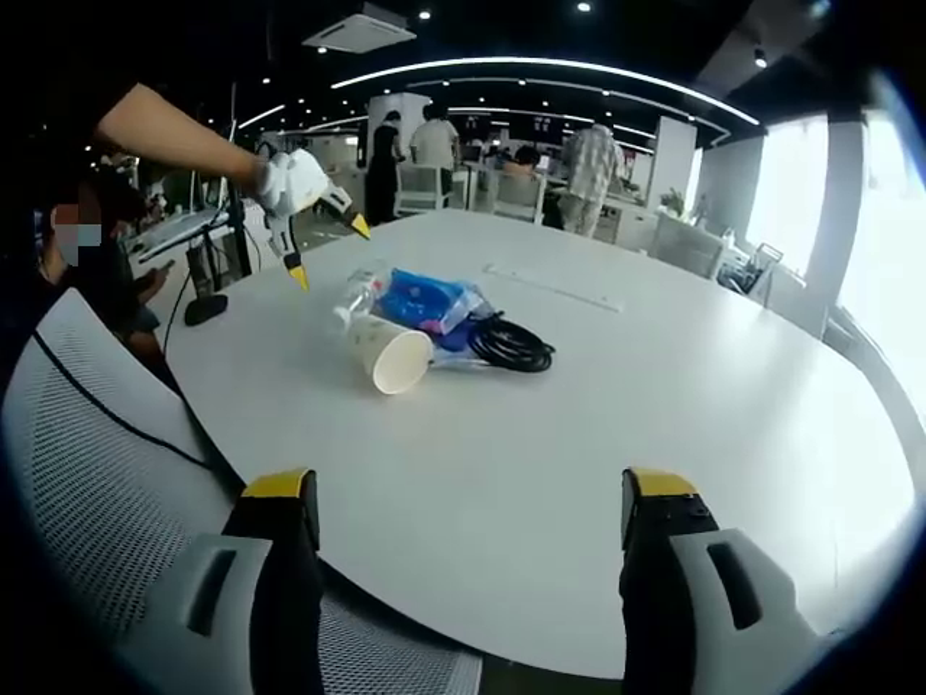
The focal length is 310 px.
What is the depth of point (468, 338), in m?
0.394
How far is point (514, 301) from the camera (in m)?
0.529
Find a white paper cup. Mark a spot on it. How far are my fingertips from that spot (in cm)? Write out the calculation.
Where the fingertips would meet: pixel (493, 468), depth ≈ 12.8 cm
White paper cup: pixel (394, 354), depth ≈ 30.4 cm
Ahead = object depth − fingertip depth = 30.4 − 12.8 = 17.6 cm
Right of the fingertips ≈ -8.5 cm
Down from the fingertips ≈ -4.4 cm
Distance = √(ahead² + right² + down²) = √(17.6² + (-8.5)² + (-4.4)²) = 20.0 cm
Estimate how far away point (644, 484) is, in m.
0.087
